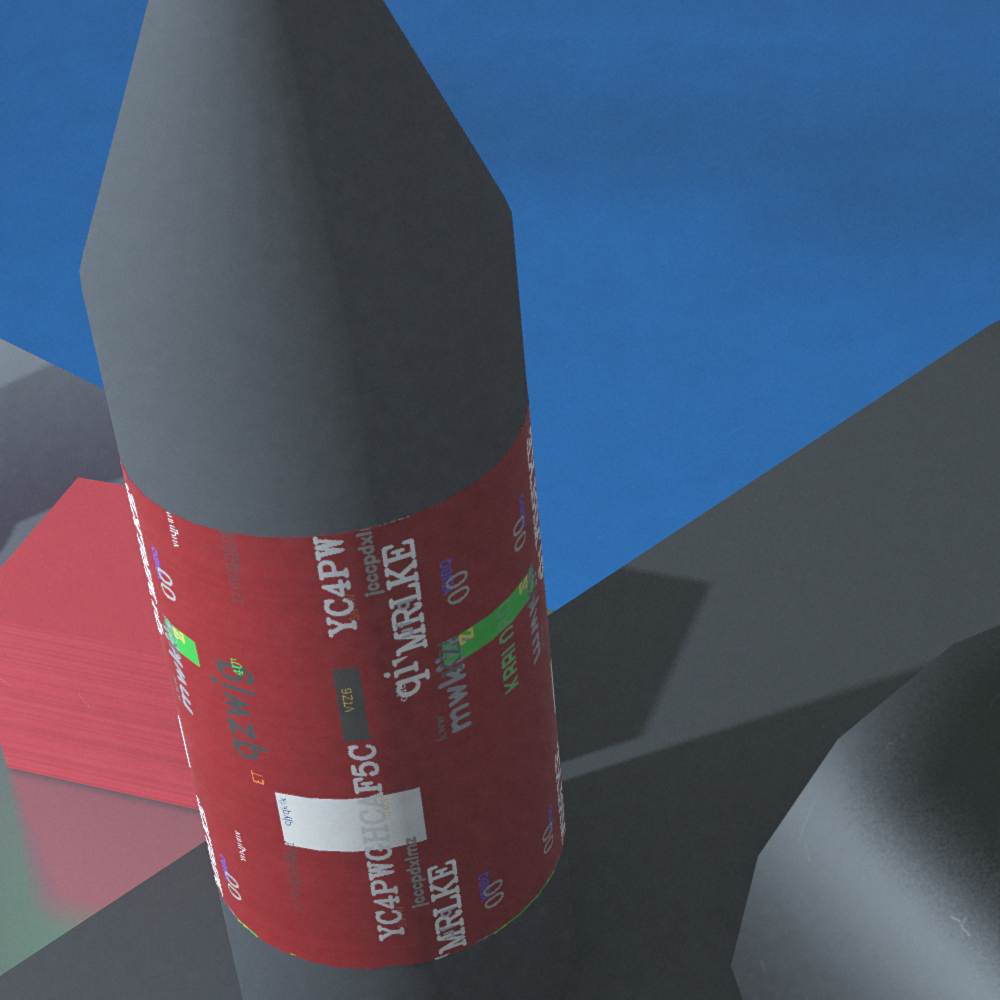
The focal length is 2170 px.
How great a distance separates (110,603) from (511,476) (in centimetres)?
16.4

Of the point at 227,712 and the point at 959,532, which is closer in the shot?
the point at 227,712

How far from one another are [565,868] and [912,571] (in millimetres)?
166

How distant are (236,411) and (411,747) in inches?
3.18

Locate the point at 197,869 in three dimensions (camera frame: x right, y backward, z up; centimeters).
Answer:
(-7.2, -51.8, -8.8)

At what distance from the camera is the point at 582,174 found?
2.11 m

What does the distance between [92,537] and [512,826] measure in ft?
0.53

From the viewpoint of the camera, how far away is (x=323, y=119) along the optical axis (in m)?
0.34

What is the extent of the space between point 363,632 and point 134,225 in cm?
8.2

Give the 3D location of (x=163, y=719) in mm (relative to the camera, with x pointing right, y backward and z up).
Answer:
(-80, -518, -52)

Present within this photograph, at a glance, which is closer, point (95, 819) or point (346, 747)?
point (346, 747)

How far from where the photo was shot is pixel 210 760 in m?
0.42

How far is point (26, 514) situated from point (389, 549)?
29.1 cm

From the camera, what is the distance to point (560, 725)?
1.798 feet

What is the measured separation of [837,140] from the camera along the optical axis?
2.13 m

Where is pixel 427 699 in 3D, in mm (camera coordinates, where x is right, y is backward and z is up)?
(-13, -398, -37)

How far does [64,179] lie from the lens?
7.183 ft

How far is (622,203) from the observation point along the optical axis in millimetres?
2060

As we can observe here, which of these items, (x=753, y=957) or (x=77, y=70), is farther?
(x=77, y=70)

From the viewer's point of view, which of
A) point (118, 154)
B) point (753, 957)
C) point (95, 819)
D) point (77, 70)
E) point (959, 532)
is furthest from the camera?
point (77, 70)

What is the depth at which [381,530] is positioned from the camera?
1.222 feet

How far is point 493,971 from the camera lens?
0.45 m

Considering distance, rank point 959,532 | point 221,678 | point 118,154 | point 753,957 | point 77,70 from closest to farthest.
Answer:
1. point 753,957
2. point 118,154
3. point 221,678
4. point 959,532
5. point 77,70
